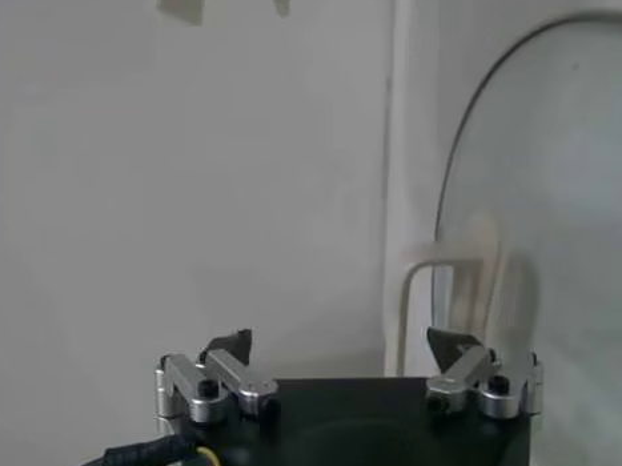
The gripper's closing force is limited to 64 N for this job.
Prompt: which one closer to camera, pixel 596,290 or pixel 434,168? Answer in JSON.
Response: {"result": "pixel 596,290"}

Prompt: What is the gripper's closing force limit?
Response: The closing force is limited to 64 N.

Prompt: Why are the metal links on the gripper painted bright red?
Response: They aren't red; they're silver.

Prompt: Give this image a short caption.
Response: Open robot gripper facing a pale wall

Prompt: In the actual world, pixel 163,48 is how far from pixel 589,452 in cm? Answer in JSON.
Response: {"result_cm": 60.0}

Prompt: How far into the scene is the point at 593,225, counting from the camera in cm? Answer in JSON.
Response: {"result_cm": 20.2}

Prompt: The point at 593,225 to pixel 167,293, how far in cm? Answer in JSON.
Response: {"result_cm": 59.6}

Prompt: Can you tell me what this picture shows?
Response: A black gripper with silver linkages and two open fingers faces a plain pale wall, with a white plastic-looking frame and a big dark-rimmed curved panel on the right.

